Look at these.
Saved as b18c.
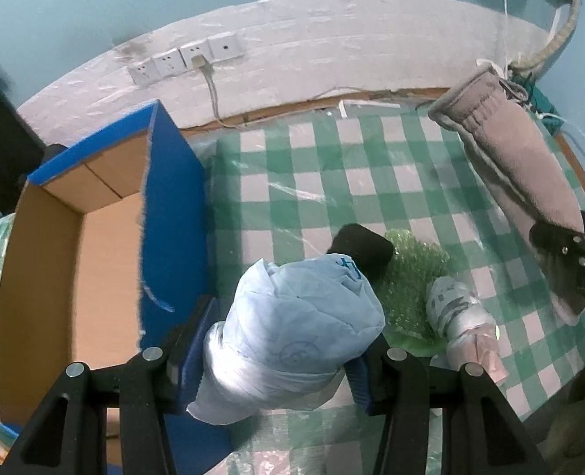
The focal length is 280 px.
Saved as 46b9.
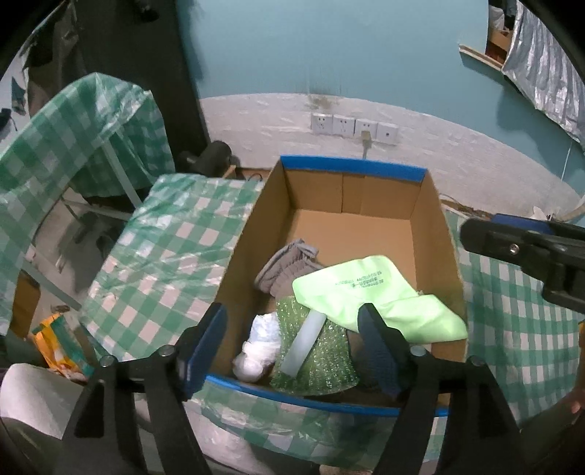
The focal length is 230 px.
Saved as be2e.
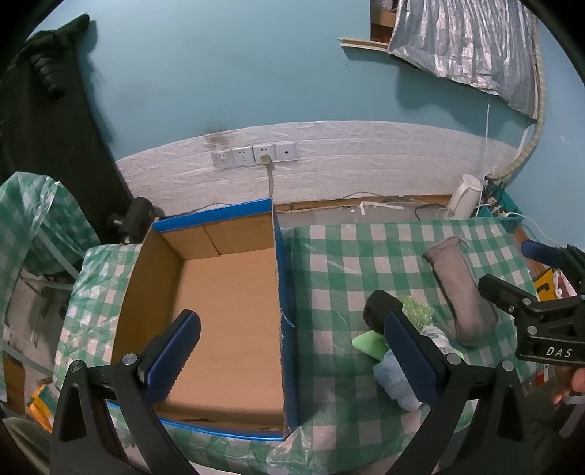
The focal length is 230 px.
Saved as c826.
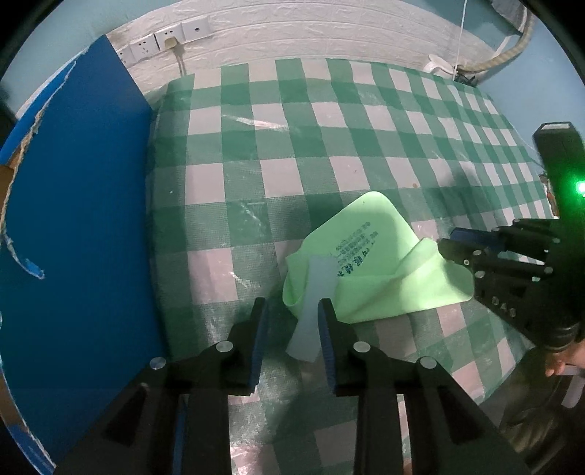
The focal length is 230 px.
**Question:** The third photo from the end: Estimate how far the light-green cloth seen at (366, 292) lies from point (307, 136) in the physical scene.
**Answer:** Around 30.6 inches

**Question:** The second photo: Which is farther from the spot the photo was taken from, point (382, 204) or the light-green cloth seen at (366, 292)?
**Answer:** Point (382, 204)

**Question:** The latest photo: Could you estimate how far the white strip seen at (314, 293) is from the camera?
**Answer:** Around 5.2 inches

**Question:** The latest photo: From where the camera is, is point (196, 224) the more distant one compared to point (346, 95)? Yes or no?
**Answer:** No

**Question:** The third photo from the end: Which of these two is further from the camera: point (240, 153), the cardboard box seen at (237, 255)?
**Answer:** Point (240, 153)

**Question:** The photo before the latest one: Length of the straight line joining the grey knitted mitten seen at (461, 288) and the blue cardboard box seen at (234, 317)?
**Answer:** Around 14.6 inches

